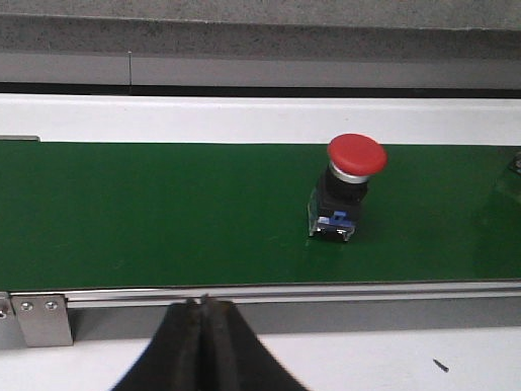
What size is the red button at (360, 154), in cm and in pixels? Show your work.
True span ≈ 3.7 cm
Opposite edges: (329, 154), (385, 154)
Apparent span = 385 - 329 = 56 px
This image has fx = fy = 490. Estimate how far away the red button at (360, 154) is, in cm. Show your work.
Distance = focal length × true span / apparent span = 490 × 3.7 / 56 = 32.4 cm
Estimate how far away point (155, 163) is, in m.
0.411
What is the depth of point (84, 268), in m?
0.336
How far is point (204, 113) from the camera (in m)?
0.569
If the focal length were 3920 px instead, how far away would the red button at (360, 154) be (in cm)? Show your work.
Distance = focal length × true span / apparent span = 3920 × 3.7 / 56 = 259.0 cm
